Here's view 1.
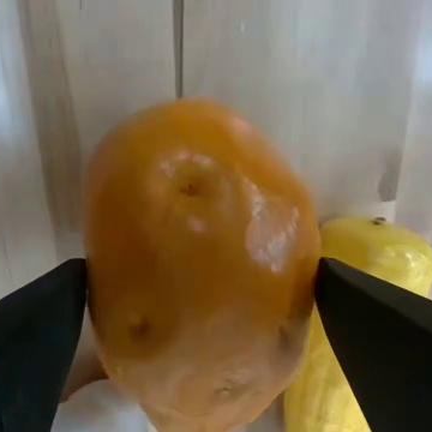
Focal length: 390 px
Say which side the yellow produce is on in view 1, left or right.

right

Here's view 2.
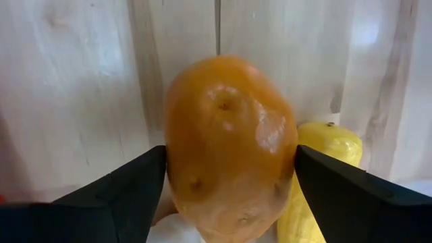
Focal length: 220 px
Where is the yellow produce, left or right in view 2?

right

